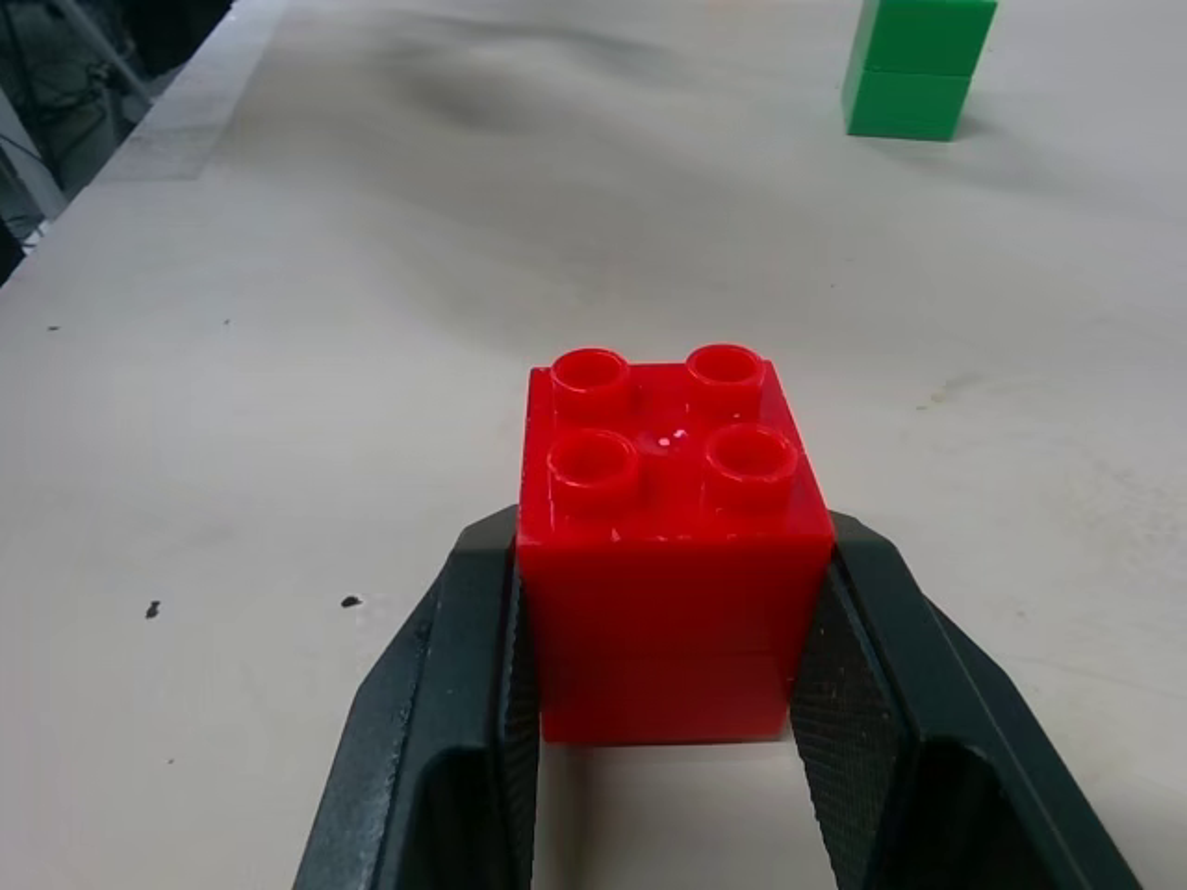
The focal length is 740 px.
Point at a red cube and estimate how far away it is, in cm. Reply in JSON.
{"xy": [674, 542], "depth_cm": 6.9}
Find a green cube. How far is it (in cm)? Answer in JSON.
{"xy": [900, 106], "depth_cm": 20.7}
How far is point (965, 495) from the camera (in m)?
0.118
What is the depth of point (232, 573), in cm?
10.9
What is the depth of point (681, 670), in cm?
8.0
